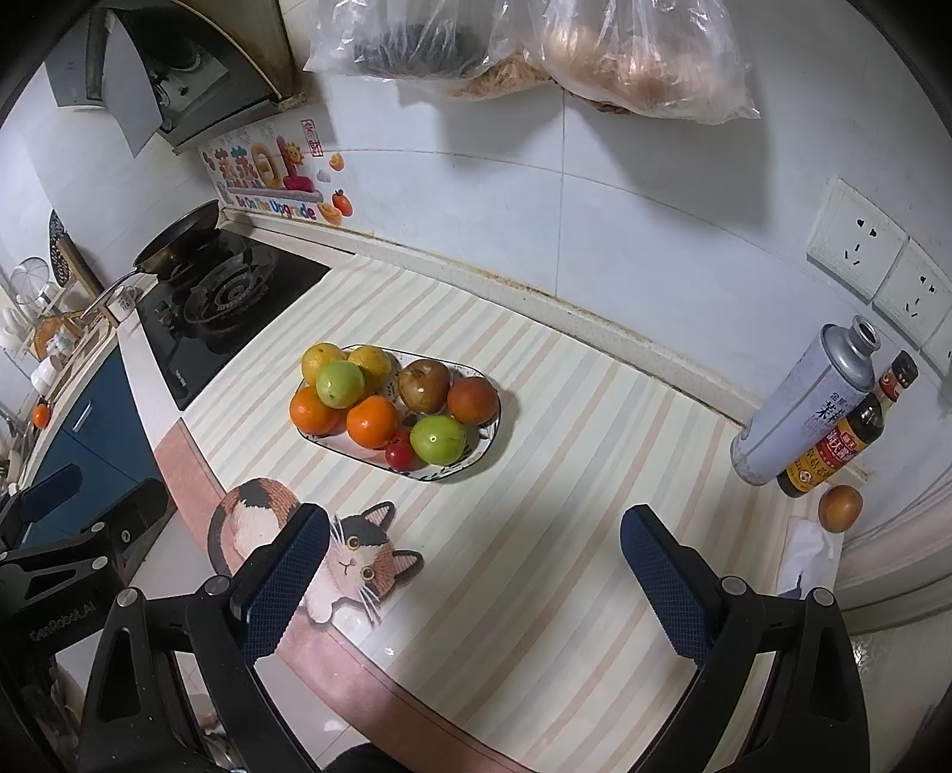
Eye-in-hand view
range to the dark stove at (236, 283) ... 647 millimetres
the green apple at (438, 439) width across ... 58 millimetres
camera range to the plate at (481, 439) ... 405 millimetres
